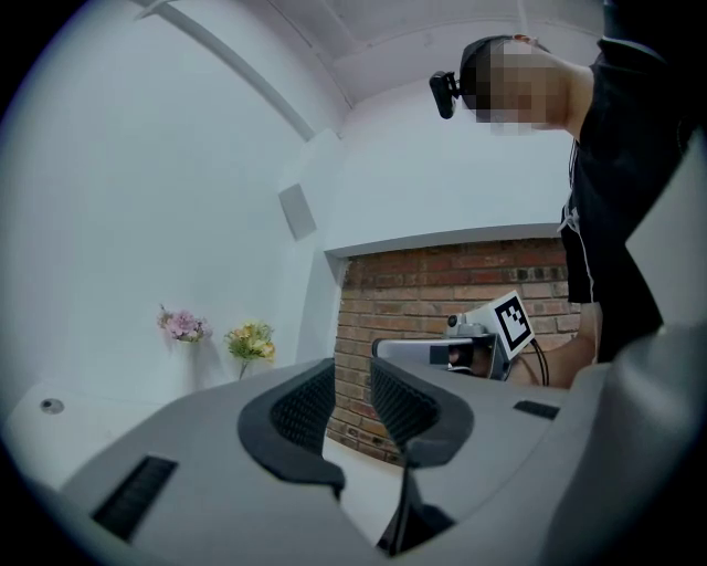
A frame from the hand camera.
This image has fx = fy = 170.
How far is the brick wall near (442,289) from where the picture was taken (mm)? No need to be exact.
555 millimetres

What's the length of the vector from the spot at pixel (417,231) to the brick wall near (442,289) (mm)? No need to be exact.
224 millimetres

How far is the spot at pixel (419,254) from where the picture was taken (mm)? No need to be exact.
637 millimetres

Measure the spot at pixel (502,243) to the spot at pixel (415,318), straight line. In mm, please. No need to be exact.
427 millimetres

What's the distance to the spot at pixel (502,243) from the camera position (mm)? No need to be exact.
479 millimetres

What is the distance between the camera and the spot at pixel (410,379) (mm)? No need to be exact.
77 millimetres

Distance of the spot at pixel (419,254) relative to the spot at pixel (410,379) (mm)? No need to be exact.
629 millimetres

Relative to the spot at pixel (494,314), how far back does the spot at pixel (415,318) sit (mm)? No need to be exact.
424 millimetres

